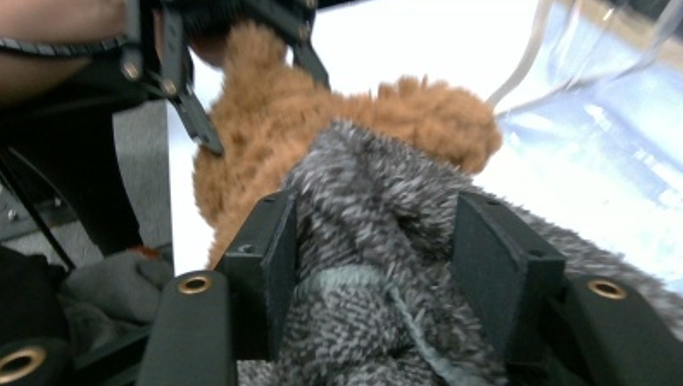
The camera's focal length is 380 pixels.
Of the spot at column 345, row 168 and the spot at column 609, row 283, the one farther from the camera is the spot at column 345, row 168.
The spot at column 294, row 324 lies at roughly 88 mm from the camera.
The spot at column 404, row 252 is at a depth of 91 mm.
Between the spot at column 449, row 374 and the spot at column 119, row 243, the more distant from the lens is the spot at column 119, row 243.
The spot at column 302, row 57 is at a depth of 226 mm.
